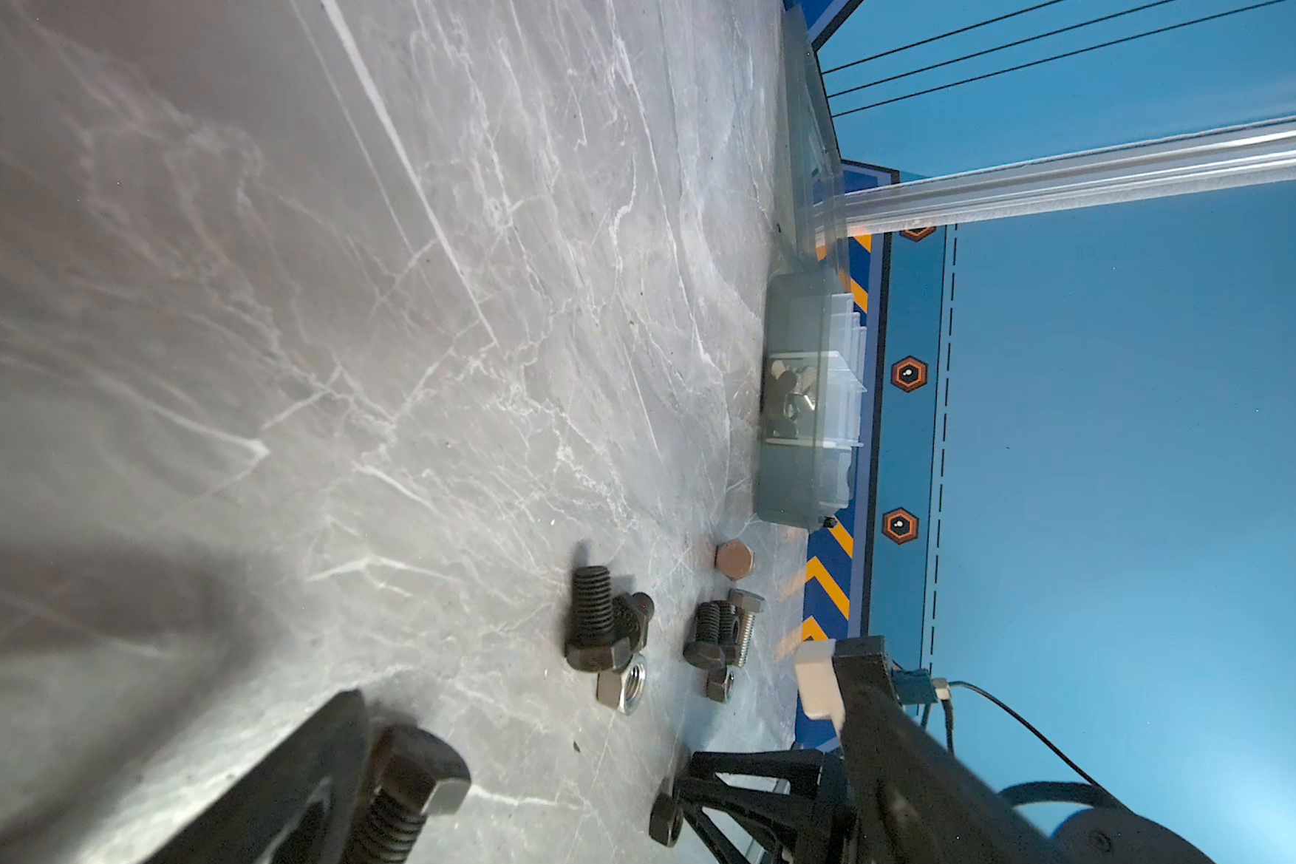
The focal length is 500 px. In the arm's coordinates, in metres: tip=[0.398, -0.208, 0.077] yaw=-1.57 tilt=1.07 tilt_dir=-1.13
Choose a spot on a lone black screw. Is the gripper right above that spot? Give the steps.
Lone black screw: at (408, 799)
Spot straight below the gripper: (390, 638)
Offset right in the picture ≈ -0.009 m, ignoring height (the point only appears right of the landing spot because of the viewpoint)
Offset up in the picture ≈ -0.027 m
Picture right, in the arm's axes = (cos(yaw), sin(yaw)) = (cos(-1.57), sin(-1.57)) = (0.001, -1.000)
Picture up, in the arm's axes = (-sin(yaw), cos(yaw)) = (1.000, 0.001)
Move = offset right · picture right + offset up · picture up = -0.009 · (0.001, -1.000) + (-0.027) · (1.000, 0.001) = (-0.027, 0.009) m
New position = tip + move = (0.398, -0.208) + (-0.027, 0.009) = (0.371, -0.199) m
Distance to move = √((-0.027)² + 0.009²) = 0.028 m
Lined up (within 0.02 m)? 0.028 ≥ 0.02, so no
